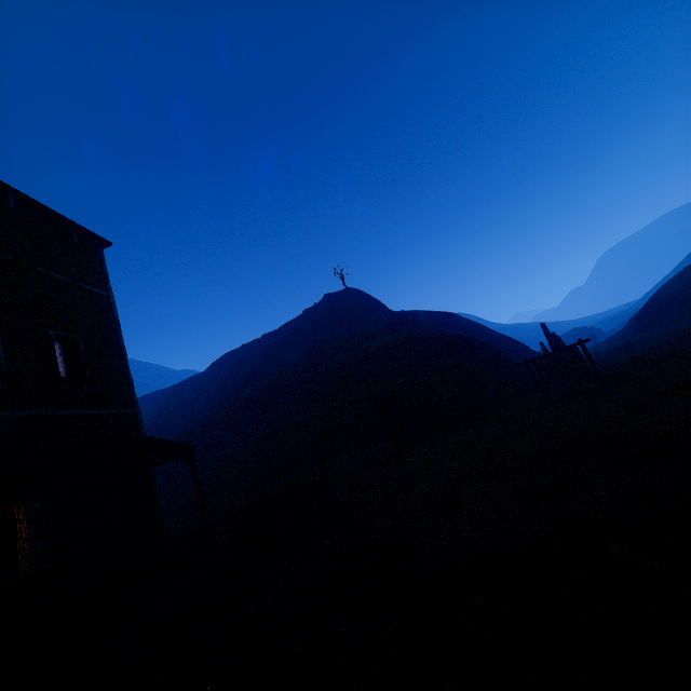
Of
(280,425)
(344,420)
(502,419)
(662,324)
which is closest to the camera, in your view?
(502,419)

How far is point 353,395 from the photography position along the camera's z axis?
21.8m

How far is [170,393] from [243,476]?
49.9m

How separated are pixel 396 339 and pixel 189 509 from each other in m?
17.4

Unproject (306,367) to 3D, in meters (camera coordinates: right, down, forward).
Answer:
(-3.82, 2.15, 33.50)

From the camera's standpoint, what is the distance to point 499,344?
1553 inches

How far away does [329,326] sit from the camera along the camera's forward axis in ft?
148

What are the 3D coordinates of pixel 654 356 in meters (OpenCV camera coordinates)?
(15.75, 0.58, 17.59)

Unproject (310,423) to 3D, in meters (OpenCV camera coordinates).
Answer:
(-2.05, 4.58, 20.22)

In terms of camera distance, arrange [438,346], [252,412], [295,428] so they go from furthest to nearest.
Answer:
[252,412] → [438,346] → [295,428]

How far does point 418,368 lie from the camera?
23.1 m

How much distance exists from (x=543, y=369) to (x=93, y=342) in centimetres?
1784

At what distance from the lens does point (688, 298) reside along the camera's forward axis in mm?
33656

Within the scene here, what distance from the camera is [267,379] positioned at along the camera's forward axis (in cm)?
3481

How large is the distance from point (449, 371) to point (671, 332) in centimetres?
2350

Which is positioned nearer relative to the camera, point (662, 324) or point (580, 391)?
point (580, 391)

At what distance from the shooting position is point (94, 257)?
11.4 metres

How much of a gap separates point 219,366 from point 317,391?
3586 centimetres

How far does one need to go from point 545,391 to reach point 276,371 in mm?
25224

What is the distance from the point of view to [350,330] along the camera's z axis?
4012 cm

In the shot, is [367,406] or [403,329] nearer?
[367,406]

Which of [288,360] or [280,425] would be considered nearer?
[280,425]

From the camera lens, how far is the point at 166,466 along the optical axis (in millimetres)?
27781
